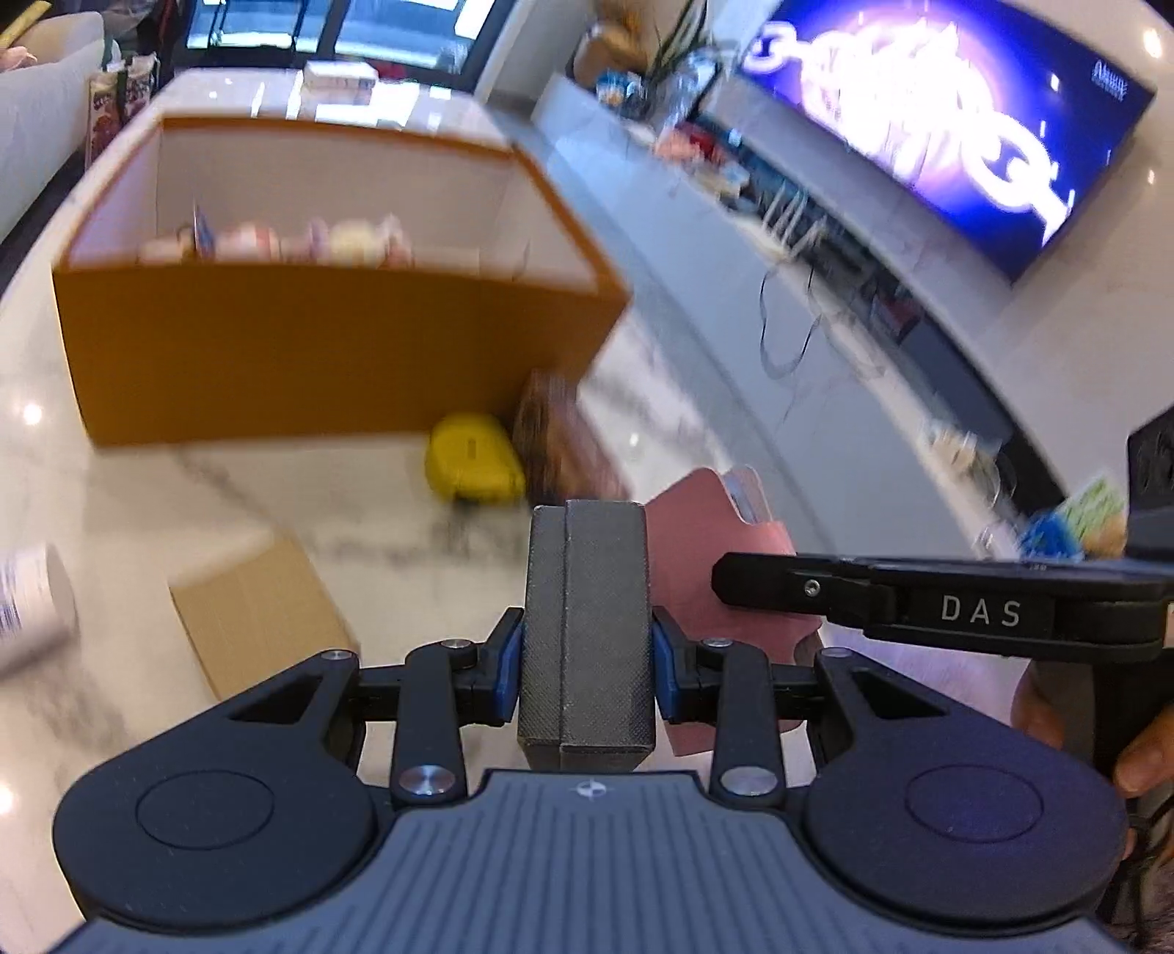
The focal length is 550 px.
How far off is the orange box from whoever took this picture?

Approximately 19.5 centimeters.

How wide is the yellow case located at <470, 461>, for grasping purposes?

Approximately 5.2 centimeters.

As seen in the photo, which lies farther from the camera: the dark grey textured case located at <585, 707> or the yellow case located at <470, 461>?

The yellow case.

